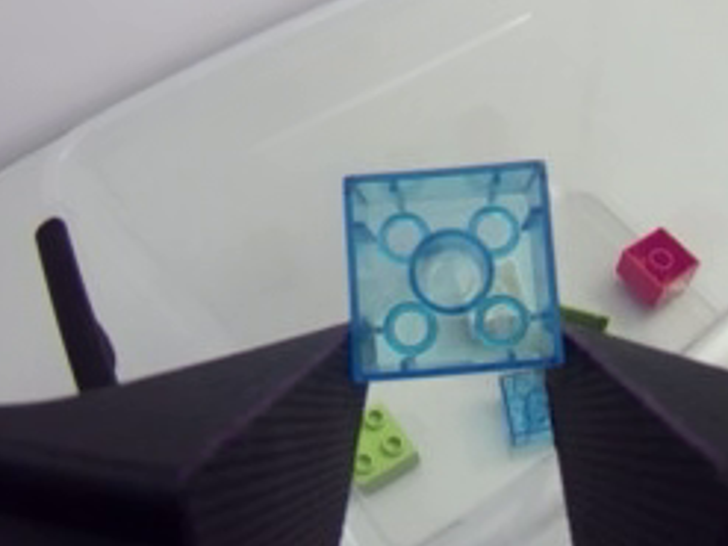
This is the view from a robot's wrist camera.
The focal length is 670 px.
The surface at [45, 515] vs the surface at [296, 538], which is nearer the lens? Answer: It's the surface at [45, 515].
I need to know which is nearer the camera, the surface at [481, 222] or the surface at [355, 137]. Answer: The surface at [481, 222].
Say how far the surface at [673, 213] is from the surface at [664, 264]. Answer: roughly 0.035 metres
